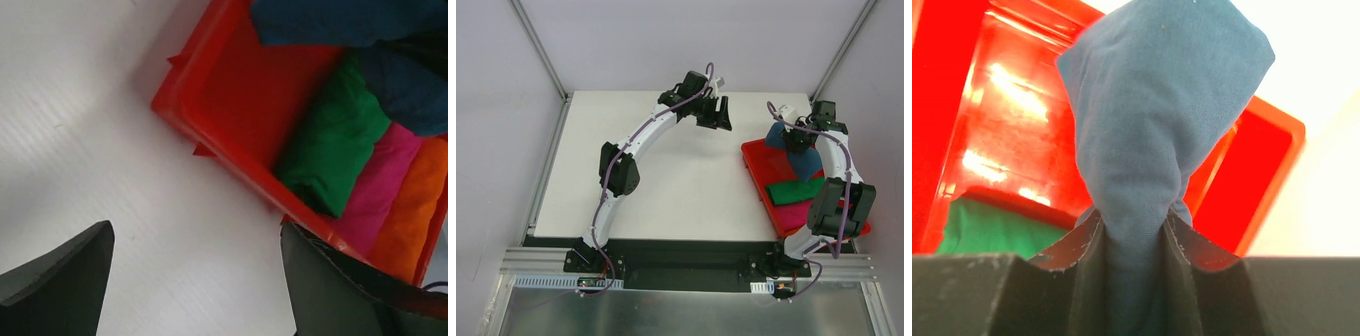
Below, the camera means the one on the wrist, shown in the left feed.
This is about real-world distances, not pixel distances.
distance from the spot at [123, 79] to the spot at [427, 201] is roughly 42.0 cm
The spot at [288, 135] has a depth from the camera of 43.7 cm.
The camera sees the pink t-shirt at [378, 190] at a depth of 47.0 cm.
